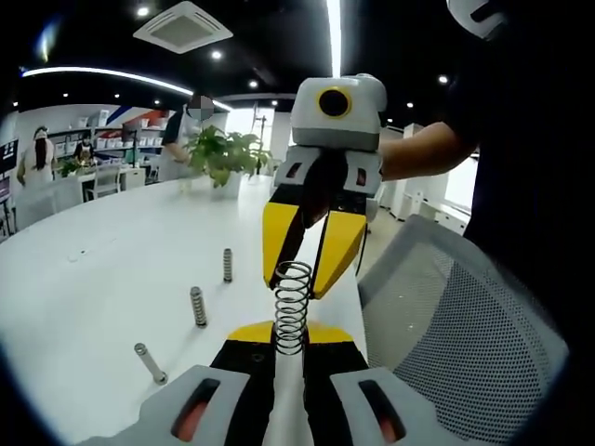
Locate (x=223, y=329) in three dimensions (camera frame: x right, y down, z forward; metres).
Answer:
(-0.086, 0.121, 0.209)

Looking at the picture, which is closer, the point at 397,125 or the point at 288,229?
the point at 288,229

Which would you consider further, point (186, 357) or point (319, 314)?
point (319, 314)

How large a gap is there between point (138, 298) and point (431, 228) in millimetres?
460

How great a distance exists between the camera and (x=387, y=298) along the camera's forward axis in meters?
0.30

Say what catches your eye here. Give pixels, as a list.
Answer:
- bare pin (149, 362)
- grey mesh chair (465, 345)
- coil (292, 307)

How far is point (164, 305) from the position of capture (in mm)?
217

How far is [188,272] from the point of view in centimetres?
30.1

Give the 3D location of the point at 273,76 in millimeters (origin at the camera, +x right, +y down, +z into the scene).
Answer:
(-444, -3367, 3326)

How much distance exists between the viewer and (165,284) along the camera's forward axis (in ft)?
0.84

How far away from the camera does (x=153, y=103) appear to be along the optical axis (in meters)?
3.26

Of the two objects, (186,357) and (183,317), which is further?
(183,317)

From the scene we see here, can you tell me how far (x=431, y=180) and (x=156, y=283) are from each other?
5.11 metres

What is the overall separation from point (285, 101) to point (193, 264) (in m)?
5.66

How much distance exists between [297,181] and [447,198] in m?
5.01

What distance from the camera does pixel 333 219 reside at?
0.12 metres

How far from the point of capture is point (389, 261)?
0.32 metres

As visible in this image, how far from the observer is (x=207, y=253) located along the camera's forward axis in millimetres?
375
